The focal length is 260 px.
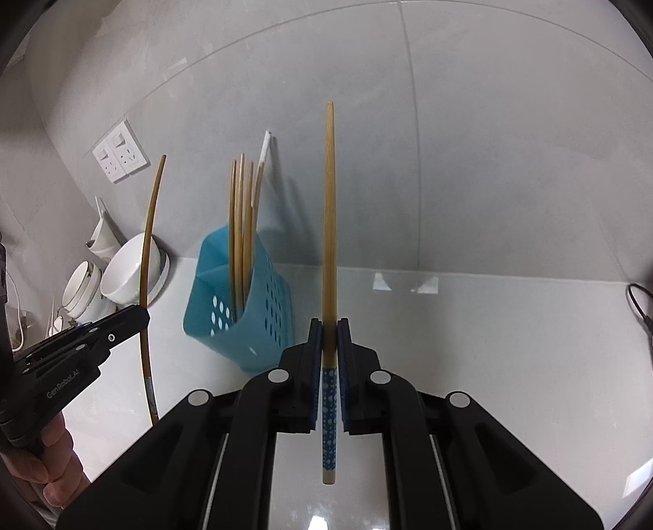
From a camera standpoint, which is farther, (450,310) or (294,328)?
(294,328)

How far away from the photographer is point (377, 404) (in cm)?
7.2

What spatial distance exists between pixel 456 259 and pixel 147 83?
47.0cm

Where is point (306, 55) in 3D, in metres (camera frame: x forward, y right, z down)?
(0.166, -0.018, -0.182)

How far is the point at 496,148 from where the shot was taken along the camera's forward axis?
0.600 feet

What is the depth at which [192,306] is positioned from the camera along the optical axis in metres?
0.251

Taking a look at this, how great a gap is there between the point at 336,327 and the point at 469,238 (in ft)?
0.780

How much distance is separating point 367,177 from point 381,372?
0.717 feet

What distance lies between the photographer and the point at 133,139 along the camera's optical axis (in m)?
0.269

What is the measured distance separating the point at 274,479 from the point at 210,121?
422mm

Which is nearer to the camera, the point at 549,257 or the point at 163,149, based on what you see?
the point at 549,257

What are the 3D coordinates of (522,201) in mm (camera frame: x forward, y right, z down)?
(212, 214, -69)

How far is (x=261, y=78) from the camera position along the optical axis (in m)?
0.191

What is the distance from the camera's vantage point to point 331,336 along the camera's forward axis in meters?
0.123

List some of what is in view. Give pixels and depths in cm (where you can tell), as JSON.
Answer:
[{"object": "blue perforated holder", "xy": [242, 310]}, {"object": "blue-dotted-handled chopstick", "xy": [330, 243], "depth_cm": 13.4}]

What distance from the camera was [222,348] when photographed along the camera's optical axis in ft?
0.759

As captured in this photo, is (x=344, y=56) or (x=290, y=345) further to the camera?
(x=290, y=345)

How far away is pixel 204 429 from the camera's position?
0.183 ft
